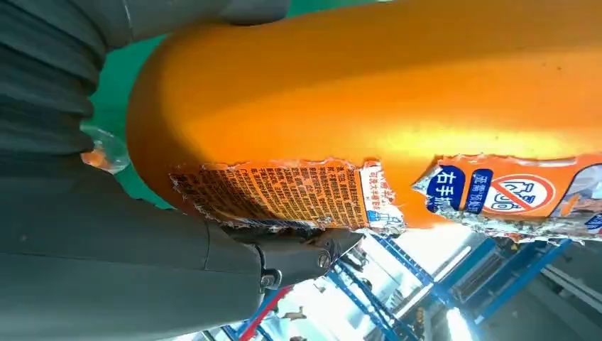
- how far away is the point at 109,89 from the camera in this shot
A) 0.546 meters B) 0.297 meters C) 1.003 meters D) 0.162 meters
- B)
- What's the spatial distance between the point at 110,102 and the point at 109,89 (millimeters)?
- 17 millimeters
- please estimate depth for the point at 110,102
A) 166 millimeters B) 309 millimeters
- B)
